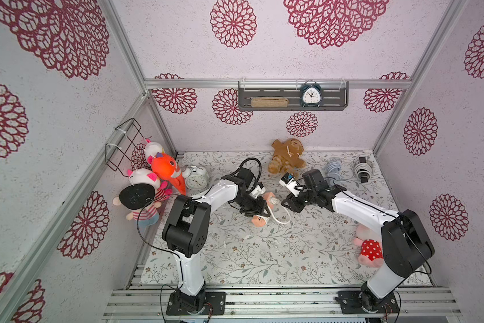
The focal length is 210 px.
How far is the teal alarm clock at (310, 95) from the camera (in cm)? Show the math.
Physical span ≈ 9.9 cm
Opposite edges: (299, 95), (322, 95)
Span in the image = 322 − 299 = 23 px
Distance from the camera = focal length × physical span ÷ span in the image = 210 × 9.9 ÷ 23 = 90.4 cm
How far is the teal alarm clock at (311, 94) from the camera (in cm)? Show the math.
Physical span ≈ 9.6 cm
Opposite edges: (311, 83), (311, 106)
Span in the image = 106 − 83 = 23 px
Distance from the camera = focal length × physical span ÷ span in the image = 210 × 9.6 ÷ 23 = 87.7 cm
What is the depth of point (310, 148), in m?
1.277
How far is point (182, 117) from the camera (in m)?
1.101
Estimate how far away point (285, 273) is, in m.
0.821
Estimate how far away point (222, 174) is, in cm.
114.0
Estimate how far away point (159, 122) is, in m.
1.081
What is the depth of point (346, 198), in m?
0.610
